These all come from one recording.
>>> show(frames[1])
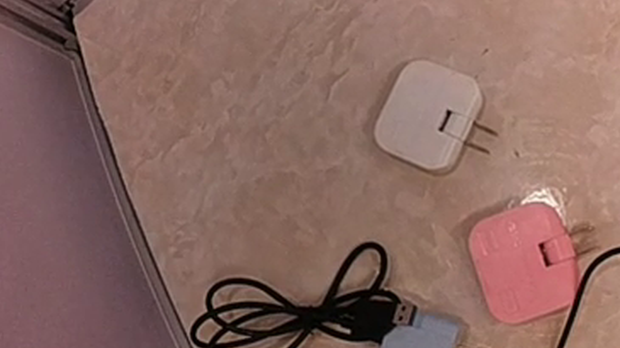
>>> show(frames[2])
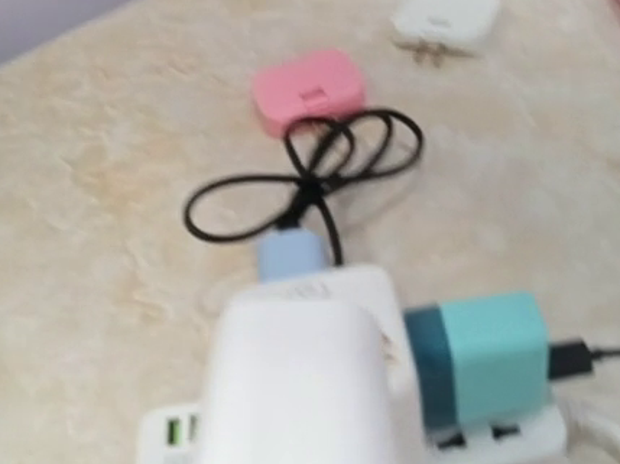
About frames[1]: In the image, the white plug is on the right.
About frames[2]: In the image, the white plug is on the right.
